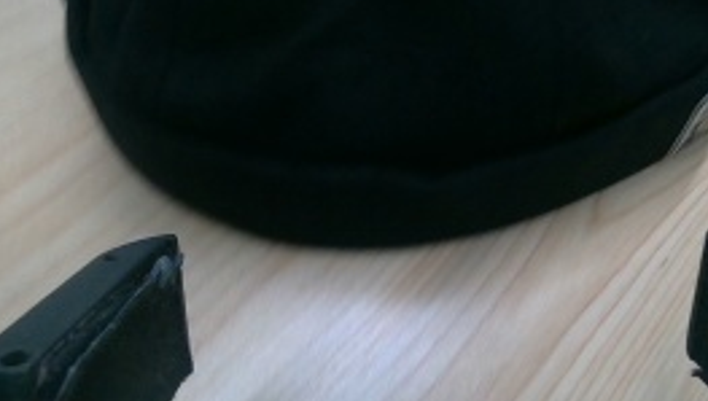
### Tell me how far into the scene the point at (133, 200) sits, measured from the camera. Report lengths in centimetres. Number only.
16.7

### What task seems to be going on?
The open gripper seems to be approaching the black fabric item, perhaps to pick it up.

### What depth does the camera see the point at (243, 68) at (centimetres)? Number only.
13.8

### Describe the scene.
A black fabric item that looks like a brimless cap lies on a pale surface with wood grain. The dark jaws of a gripper show at the lower left and right edges, open and pointing towards it.

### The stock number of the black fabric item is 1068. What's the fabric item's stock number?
1068

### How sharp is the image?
Somewhat soft and blurry

